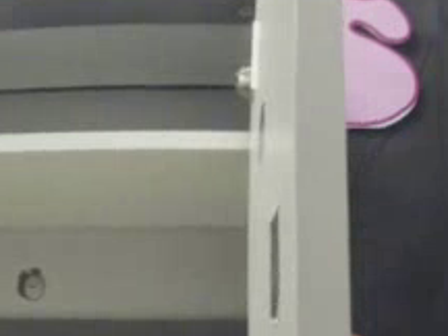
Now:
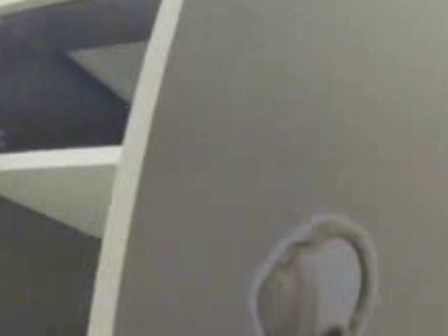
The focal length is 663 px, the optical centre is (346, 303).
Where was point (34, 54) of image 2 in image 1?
out of view
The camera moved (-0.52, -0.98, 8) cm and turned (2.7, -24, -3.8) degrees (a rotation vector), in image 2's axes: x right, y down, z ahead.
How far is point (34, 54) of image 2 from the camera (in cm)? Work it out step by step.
In image 1: out of view, so can't triangulate
Depth by eye ≈ 51.6 cm
